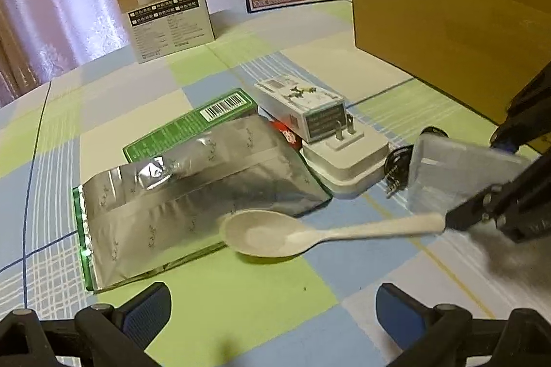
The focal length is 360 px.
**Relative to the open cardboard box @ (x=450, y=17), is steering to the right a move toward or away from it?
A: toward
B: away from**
A

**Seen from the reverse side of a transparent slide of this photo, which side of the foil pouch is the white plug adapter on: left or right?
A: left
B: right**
A

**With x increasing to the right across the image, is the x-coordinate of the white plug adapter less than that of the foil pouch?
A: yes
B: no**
B

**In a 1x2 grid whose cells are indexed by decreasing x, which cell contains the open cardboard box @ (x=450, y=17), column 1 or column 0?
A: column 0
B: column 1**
A

